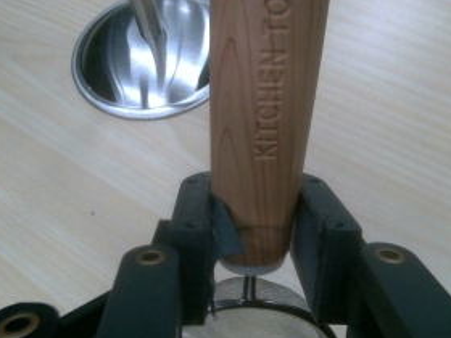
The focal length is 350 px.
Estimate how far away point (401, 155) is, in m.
0.241
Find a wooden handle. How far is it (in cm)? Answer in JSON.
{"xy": [268, 20], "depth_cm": 7.0}
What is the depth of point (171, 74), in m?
0.284
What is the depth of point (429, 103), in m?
0.256
